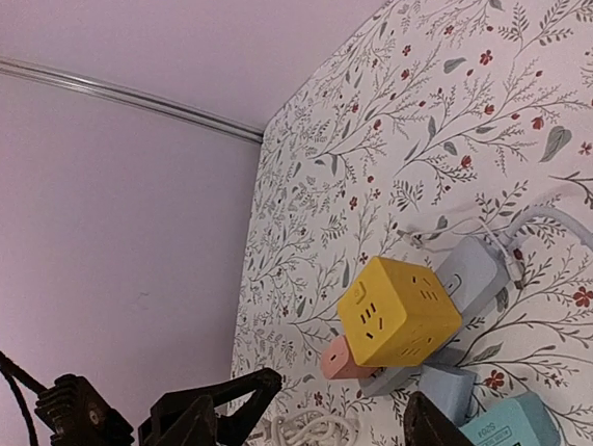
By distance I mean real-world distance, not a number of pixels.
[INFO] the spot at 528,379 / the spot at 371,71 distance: 17.1 in
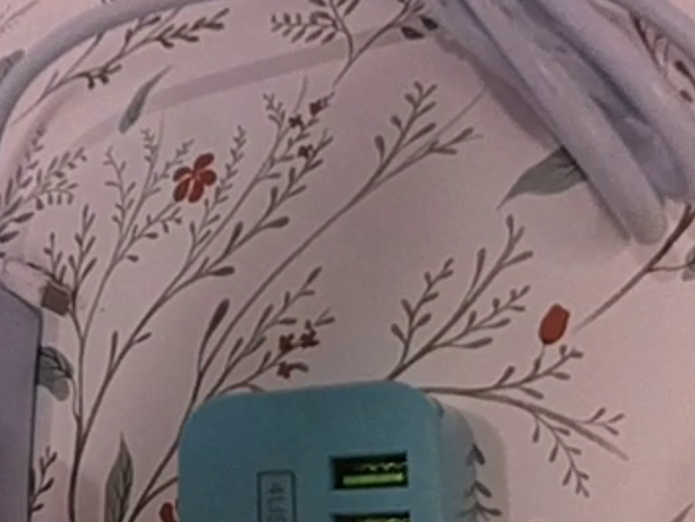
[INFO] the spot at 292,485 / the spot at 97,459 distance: 2.9 in
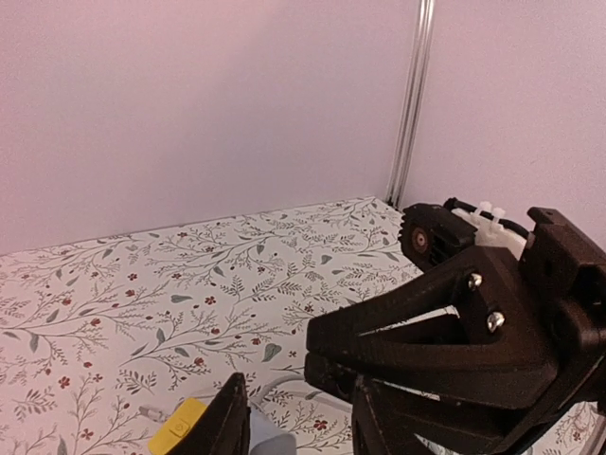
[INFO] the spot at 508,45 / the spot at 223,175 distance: 25.0 in
